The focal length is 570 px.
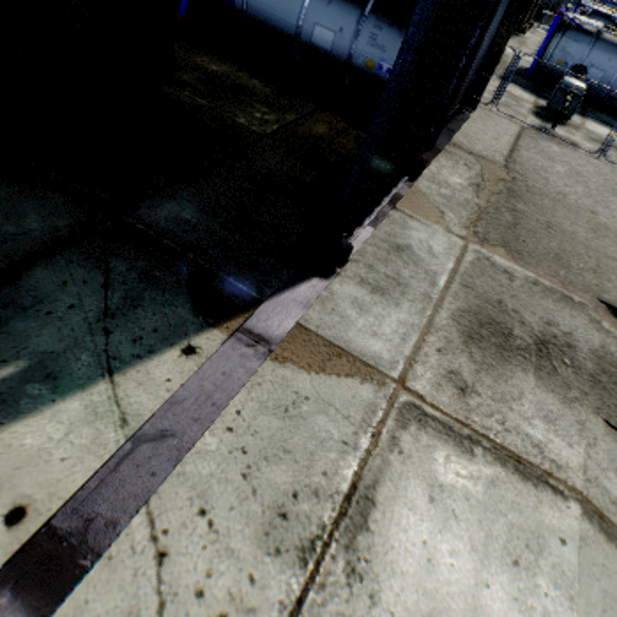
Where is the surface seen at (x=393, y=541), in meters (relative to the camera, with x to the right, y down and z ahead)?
(0.78, 2.06, 5.51)

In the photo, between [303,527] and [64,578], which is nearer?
[64,578]

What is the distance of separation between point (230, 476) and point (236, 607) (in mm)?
1055

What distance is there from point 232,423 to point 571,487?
3845 millimetres

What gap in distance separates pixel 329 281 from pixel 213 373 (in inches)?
94.9

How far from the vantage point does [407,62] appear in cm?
610

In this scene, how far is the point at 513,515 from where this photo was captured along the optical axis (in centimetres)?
612

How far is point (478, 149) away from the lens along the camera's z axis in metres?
13.8

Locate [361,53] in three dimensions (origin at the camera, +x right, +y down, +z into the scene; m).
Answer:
(1.28, -6.11, 12.75)

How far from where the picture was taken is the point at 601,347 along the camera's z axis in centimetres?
895

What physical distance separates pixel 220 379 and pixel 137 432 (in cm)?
103

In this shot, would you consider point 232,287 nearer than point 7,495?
No

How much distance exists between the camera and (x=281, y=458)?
5.77 m

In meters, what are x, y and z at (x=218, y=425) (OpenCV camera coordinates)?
(-0.87, 1.10, 5.82)

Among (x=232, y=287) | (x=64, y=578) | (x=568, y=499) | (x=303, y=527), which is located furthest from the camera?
(x=232, y=287)

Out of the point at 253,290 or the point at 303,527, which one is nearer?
the point at 303,527

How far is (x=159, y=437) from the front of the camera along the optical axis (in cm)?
548

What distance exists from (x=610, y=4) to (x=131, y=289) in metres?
48.2

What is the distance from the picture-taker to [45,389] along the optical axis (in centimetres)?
553

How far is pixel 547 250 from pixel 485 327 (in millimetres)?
3459

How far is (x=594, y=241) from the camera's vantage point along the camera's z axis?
38.4 ft

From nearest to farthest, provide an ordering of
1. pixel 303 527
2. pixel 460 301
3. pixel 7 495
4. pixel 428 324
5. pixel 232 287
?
1. pixel 7 495
2. pixel 303 527
3. pixel 232 287
4. pixel 428 324
5. pixel 460 301

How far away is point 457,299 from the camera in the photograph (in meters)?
8.61
